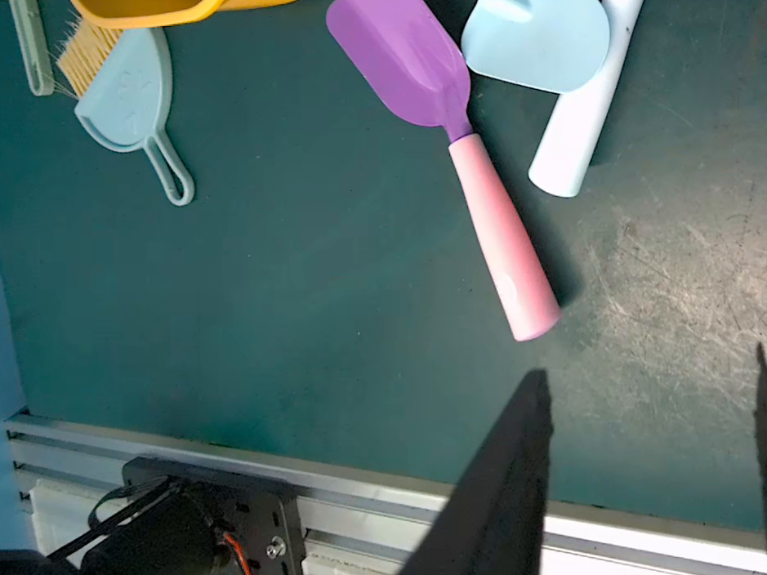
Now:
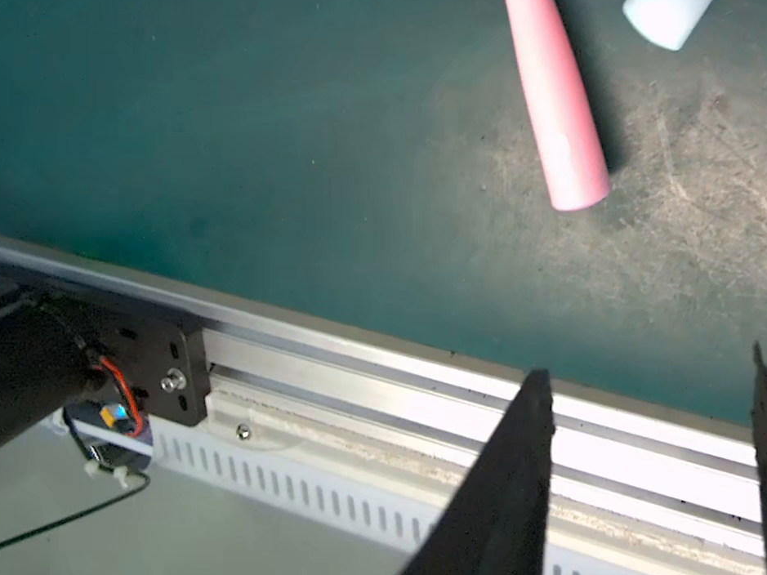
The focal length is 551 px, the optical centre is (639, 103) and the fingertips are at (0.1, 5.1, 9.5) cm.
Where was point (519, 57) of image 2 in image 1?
[474, 222]
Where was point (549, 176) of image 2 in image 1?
[508, 313]
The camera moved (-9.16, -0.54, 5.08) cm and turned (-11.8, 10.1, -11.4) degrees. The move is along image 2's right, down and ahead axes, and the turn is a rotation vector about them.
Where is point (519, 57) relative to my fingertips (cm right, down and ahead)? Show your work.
In image 1: (474, 222)
Lens distortion: small
Corrected for the turn = (474, 222) rotated by (11.8, -10.1, 11.4) degrees = (355, 65)
Shift in x = 355 − 519 = -164 px
Pixels from centre = 355 − 639 = -284 px
Depth = (focal length × move right − pixels from centre × move ahead) / shift = (551 × (-9.16) − (-284) × 5.08) / (-164) = (-5047.16 − (-1442.72)) / (-164) = -3604.44 / (-164) = 22.0 cm
Right of the camera = (x − centre x) × depth / focal length = (519 − 639) × 22.0 / 551 = -4.8 cm
Down from the camera = (y − centre y) × depth / focal length = (57 − 103) × 22.0 / 551 = -1.8 cm
From the fingertips = (right, down, depth) − fingertips = (-4.8, -1.8, 22.0) − (0.1, 5.1, 9.5) = (-4.9, -6.9, 12.5) cm
If I closed now, would that point be between the fingertips? no
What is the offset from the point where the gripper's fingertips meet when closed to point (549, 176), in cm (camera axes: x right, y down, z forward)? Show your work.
In image 1: (508, 313)
Lens distortion: small
Corrected for the turn = (508, 313) rotated by (11.8, -10.1, 11.4) degrees = (381, 161)
Shift in x = 381 − 549 = -168 px
Pixels from centre = 381 − 639 = -258 px
Depth = (focal length × move right − pixels from centre × move ahead) / shift = (551 × (-9.16) − (-258) × 5.08) / (-168) = (-5047.16 − (-1310.64)) / (-168) = -3736.52 / (-168) = 22.2 cm
Right of the camera ≈ -3.6 cm
Down from the camera ≈ 2.8 cm
From the fingertips = (right, down, depth) − fingertips = (-3.6, 2.8, 22.2) − (0.1, 5.1, 9.5) = (-3.7, -2.3, 12.7) cm
If I closed now, would that point be between the fingertips? no
